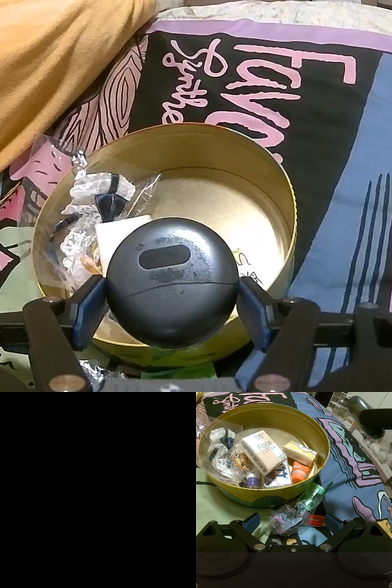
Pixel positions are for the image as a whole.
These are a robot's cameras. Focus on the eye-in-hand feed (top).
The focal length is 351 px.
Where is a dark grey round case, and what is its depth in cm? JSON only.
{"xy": [173, 281], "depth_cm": 12.3}
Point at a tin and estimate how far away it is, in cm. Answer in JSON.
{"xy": [269, 181], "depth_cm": 38.2}
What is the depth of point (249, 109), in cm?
52.8
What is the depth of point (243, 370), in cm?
28.9
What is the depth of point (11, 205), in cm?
50.0
